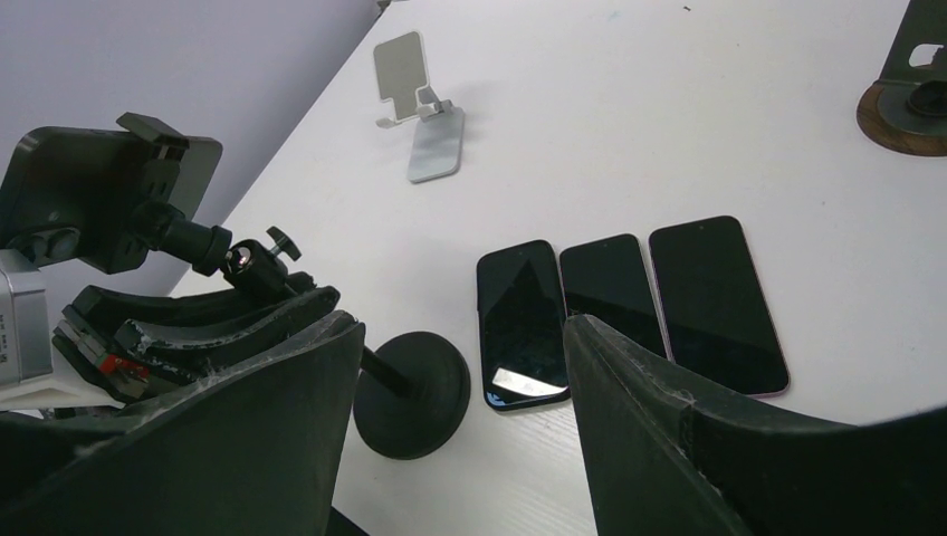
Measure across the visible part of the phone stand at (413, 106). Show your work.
True size ≈ 16.5 cm
Edge pixels: (378, 44), (451, 173)
Size in the image = √((451 - 378)² + (173 - 44)²) = 148 px
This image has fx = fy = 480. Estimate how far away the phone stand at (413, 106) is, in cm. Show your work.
Depth = focal length · true size / size in the image = 480 · 16.5 / 148 = 53.5 cm
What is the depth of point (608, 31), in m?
0.582
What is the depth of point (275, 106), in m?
0.798
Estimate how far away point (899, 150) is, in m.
0.369
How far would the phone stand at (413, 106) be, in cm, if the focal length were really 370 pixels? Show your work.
Depth = focal length · true size / size in the image = 370 · 16.5 / 148 = 41.2 cm
